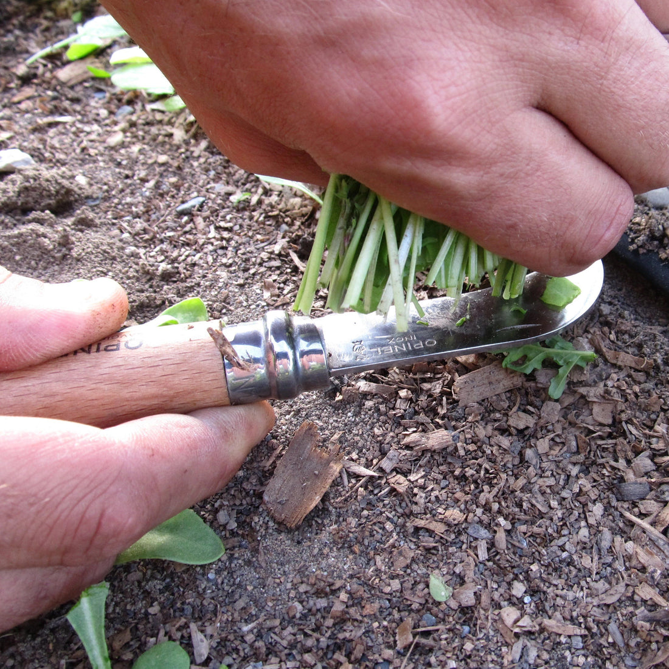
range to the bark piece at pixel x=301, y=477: 25.3 cm
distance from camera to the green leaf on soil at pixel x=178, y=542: 24.1 cm
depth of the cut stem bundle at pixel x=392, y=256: 24.0 cm
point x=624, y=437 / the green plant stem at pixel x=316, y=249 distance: 9.9 cm
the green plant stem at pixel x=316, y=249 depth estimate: 24.5 cm
